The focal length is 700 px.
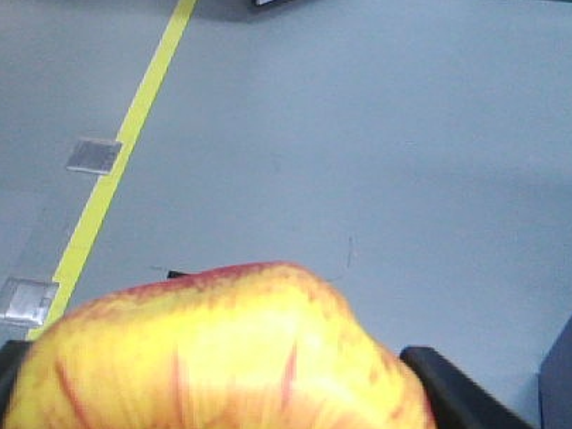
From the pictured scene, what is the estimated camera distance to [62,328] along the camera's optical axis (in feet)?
0.324

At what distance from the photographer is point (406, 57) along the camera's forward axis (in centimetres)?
197.5

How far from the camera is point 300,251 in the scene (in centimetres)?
152.8

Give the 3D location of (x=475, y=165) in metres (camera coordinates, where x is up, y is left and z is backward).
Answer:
(0.116, -0.444, -1.699)

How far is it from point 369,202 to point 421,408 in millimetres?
1532

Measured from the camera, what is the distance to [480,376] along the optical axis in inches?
52.98

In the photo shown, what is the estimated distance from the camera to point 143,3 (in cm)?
216.1

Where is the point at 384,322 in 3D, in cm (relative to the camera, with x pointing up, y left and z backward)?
(-21.7, -19.6, -141.7)

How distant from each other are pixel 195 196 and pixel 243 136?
9.17 inches

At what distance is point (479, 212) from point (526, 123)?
33.3 centimetres

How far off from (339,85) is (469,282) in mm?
683

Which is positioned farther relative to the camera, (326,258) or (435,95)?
(435,95)

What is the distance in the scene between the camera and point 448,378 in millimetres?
110

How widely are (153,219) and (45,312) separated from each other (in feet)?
1.062

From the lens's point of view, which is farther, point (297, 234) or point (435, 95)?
point (435, 95)

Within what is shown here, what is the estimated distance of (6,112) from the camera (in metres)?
1.828

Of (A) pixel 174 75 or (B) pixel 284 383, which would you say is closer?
(B) pixel 284 383

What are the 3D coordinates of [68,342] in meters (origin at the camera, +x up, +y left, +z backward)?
(-0.018, 0.030, -0.095)

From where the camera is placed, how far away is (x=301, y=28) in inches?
81.20

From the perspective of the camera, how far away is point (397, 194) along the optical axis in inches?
64.64

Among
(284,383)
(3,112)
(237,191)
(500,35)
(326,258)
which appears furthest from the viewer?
(500,35)

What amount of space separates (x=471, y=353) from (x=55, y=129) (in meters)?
1.151

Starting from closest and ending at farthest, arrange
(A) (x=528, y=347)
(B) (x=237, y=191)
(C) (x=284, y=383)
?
1. (C) (x=284, y=383)
2. (A) (x=528, y=347)
3. (B) (x=237, y=191)
